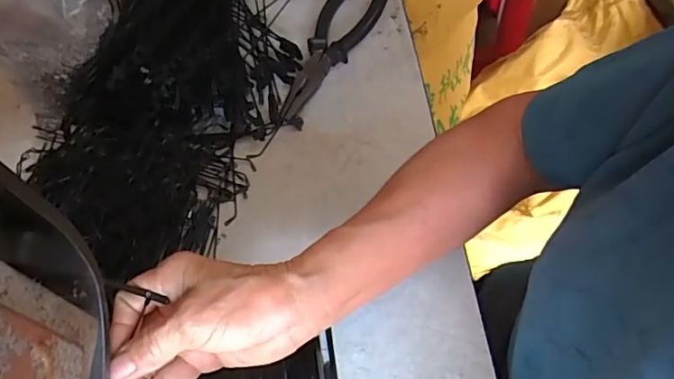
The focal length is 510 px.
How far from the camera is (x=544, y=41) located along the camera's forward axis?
33.25 inches

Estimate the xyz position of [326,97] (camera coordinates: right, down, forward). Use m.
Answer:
(-0.010, -0.083, 0.450)

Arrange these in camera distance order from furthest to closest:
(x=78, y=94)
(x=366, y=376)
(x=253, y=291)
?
(x=78, y=94) > (x=366, y=376) > (x=253, y=291)

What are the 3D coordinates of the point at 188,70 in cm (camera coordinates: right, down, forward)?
(-12.7, -10.1, 41.8)

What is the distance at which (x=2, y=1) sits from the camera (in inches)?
13.45

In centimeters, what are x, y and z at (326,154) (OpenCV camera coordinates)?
(-1.0, -2.9, 42.2)

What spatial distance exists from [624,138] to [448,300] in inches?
5.98

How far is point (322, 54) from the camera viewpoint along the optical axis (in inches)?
18.04

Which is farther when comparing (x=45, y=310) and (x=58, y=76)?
(x=58, y=76)

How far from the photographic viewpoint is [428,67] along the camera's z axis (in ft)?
2.26

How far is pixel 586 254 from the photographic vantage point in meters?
0.27

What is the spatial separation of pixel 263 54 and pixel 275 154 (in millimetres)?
109

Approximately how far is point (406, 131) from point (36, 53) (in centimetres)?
30.8

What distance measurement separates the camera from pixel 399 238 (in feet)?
1.02

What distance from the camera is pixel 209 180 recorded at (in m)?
0.41

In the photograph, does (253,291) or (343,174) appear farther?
(343,174)

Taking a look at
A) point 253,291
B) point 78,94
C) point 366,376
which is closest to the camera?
point 253,291

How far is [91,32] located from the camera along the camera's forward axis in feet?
1.36

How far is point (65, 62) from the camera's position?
1.313 ft

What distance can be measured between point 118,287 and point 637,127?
0.29m

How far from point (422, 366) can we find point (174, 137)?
262mm

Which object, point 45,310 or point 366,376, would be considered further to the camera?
point 366,376

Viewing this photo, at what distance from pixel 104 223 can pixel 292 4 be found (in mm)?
278
